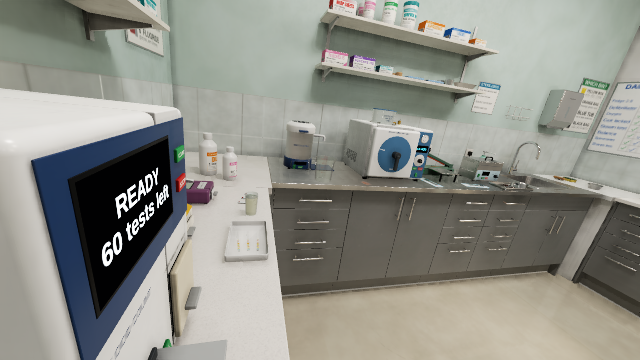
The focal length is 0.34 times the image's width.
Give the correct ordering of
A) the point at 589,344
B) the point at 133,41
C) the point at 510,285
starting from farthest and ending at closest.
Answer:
the point at 510,285
the point at 589,344
the point at 133,41

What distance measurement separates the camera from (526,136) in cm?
248.1

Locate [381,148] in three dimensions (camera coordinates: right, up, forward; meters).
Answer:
(0.389, 0.199, 1.503)

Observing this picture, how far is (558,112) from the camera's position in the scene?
7.587ft

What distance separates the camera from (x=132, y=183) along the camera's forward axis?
0.802 feet

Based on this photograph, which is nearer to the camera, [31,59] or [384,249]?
[31,59]

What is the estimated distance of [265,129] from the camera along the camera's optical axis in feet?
5.954

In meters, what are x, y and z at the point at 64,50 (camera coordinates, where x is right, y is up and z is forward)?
(-0.744, 0.377, 0.691)

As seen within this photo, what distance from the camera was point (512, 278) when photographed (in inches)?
90.02

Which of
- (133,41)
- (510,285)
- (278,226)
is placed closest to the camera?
(133,41)

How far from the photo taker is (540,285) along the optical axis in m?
2.237

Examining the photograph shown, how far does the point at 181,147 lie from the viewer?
391 mm

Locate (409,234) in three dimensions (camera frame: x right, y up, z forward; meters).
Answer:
(0.659, -0.402, 1.749)

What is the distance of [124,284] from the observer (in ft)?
0.785

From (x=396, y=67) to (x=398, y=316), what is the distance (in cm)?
188.9

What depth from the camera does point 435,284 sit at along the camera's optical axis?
2.063 metres

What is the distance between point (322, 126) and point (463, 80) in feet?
4.378

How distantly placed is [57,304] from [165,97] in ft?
5.367

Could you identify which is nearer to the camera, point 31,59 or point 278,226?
point 31,59

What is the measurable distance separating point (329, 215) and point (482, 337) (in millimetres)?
1337

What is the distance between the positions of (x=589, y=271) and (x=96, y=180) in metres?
3.503

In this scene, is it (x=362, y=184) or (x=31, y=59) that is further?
(x=362, y=184)

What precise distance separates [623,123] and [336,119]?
119.70 inches
